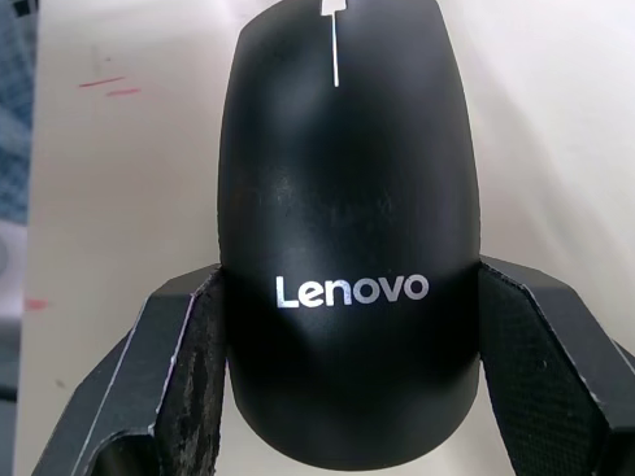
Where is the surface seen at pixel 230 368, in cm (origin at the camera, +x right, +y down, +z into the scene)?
(-1.7, 2.5, 9.7)

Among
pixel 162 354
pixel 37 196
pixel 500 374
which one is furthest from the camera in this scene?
pixel 37 196

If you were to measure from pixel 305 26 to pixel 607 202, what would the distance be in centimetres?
15.7

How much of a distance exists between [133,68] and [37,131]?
0.185 ft

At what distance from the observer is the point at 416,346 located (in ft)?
0.280

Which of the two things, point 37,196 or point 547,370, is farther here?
point 37,196

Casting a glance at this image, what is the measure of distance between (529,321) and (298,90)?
55 mm

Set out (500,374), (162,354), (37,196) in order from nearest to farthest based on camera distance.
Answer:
(162,354) < (500,374) < (37,196)

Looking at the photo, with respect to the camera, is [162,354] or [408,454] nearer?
[162,354]

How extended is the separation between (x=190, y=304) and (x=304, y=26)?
0.193ft

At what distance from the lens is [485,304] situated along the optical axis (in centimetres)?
9.1

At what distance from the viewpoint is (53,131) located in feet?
0.797

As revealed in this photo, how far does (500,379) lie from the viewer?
3.34 inches

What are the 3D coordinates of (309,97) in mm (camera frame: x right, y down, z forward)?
(-1, -25, 93)

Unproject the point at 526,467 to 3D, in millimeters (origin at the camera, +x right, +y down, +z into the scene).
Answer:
(30, 33, 74)

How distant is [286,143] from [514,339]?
0.162 feet

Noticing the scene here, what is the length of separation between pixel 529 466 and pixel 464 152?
55mm

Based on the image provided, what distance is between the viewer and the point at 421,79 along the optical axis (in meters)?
0.098

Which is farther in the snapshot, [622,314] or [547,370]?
[622,314]

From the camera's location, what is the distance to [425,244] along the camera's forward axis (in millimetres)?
87

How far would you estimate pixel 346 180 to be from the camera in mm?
88

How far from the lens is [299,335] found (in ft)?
0.279

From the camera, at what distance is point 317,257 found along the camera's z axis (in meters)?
0.086
